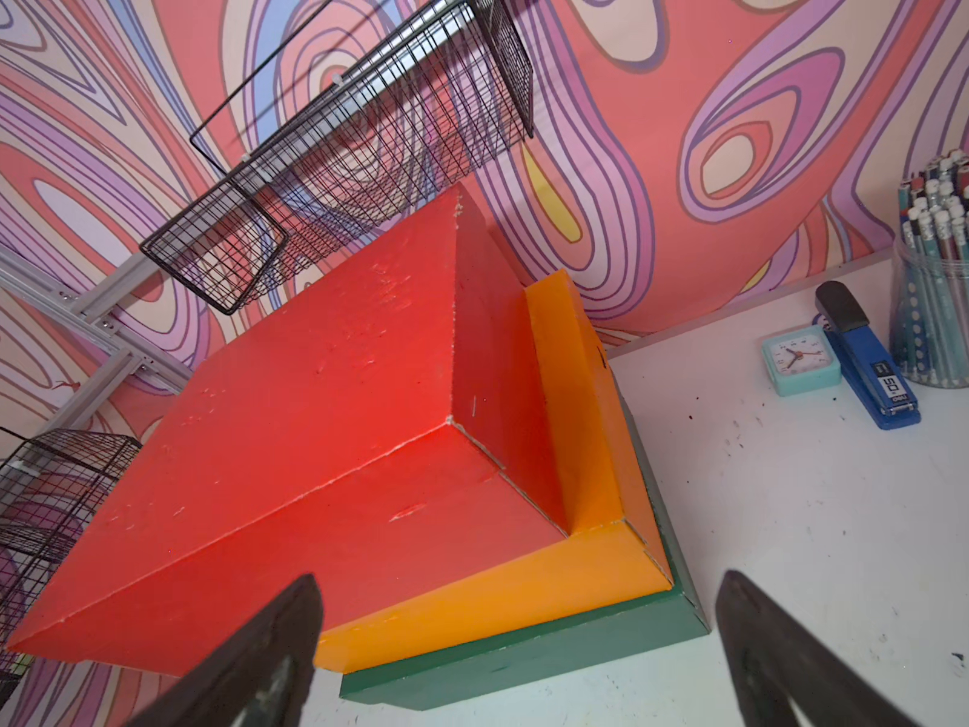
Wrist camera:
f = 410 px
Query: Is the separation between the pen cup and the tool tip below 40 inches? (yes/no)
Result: yes
